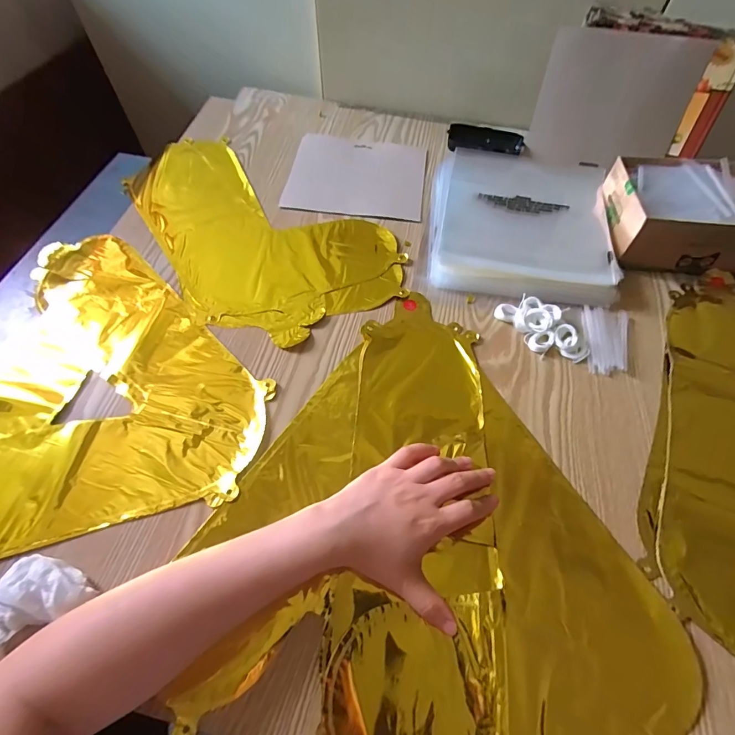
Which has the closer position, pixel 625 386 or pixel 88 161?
pixel 625 386

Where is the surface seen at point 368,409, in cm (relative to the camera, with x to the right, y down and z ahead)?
(0.1, 4.2, 40.0)

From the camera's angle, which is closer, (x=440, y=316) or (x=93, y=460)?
(x=93, y=460)

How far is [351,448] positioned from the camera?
37.9 cm

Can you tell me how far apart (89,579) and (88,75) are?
1000mm

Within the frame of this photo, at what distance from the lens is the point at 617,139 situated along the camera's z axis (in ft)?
1.932

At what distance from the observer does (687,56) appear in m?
0.525

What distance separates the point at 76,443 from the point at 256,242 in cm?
30.4

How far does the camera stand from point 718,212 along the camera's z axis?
0.456m

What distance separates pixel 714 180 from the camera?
18.71 inches

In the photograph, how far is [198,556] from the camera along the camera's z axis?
0.945 ft

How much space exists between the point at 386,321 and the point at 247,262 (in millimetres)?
195

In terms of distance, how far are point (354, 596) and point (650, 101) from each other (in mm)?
722

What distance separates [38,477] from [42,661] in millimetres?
175

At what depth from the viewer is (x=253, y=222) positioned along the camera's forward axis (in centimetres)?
54.7

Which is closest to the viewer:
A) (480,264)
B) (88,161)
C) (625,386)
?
(625,386)

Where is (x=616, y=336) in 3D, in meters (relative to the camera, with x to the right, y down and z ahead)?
(0.275, -0.035, 0.445)

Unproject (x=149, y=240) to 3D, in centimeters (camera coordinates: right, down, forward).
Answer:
(-28.2, -16.4, 52.2)

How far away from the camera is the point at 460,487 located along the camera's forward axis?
335mm

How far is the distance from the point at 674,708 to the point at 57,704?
1.299 ft

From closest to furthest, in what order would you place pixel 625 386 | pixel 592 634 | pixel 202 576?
1. pixel 202 576
2. pixel 592 634
3. pixel 625 386

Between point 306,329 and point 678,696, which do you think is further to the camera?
point 306,329

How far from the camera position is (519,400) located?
40.6 cm
